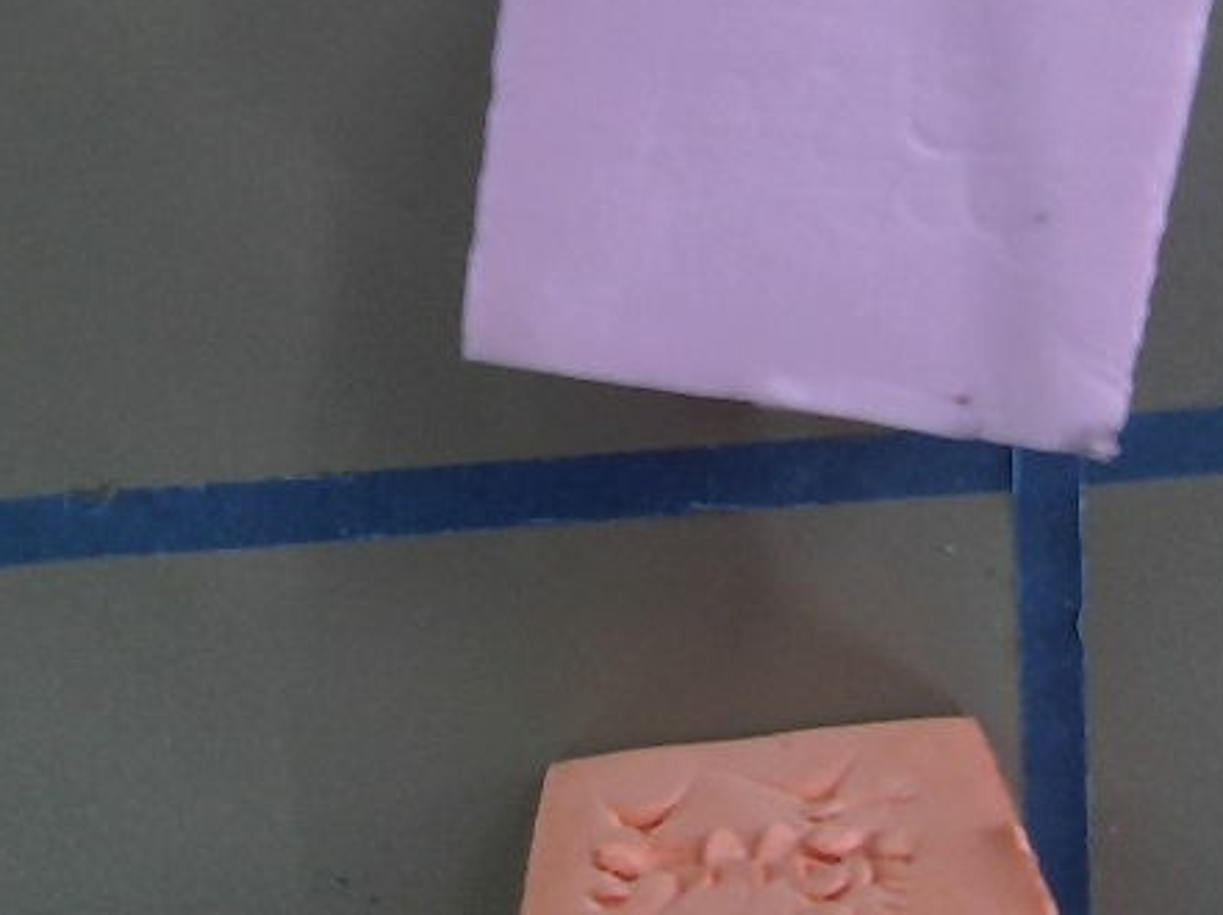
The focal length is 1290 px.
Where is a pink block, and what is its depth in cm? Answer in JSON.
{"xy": [852, 59], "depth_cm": 11.3}
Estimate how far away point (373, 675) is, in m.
0.182
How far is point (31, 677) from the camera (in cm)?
18.1
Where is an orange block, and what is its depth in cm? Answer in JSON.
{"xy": [786, 877], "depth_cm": 14.6}
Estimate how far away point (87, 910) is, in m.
0.186
